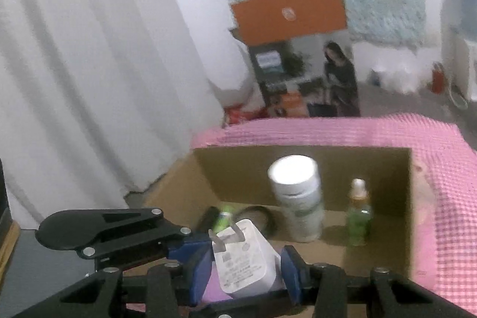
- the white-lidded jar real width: 5.0 centimetres
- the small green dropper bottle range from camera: 30.3 centimetres
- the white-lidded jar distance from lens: 31.3 centimetres
